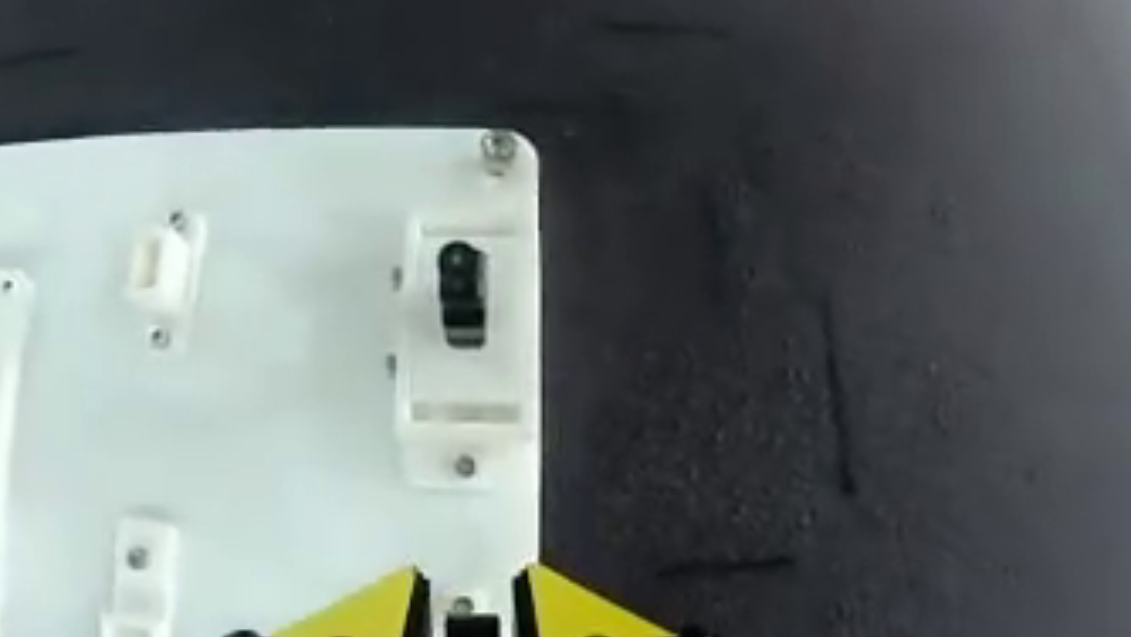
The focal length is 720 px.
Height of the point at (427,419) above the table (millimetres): 27
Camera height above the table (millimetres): 173
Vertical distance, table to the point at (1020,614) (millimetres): 0
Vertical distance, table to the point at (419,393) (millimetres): 28
